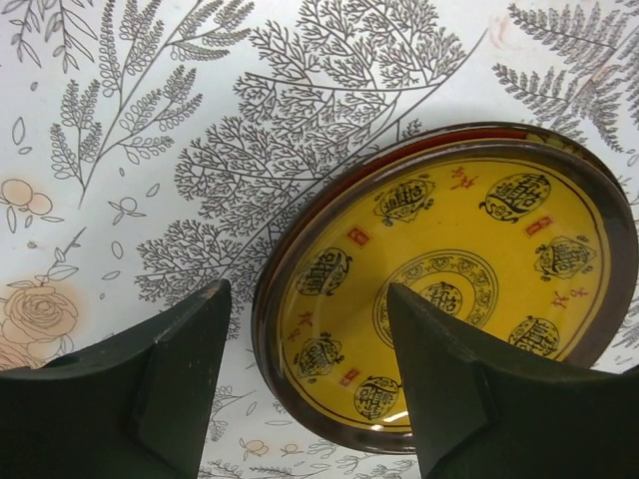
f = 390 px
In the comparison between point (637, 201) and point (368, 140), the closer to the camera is point (368, 140).
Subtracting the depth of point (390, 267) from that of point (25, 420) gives -10 centimeters.
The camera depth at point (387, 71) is 13 centimeters.
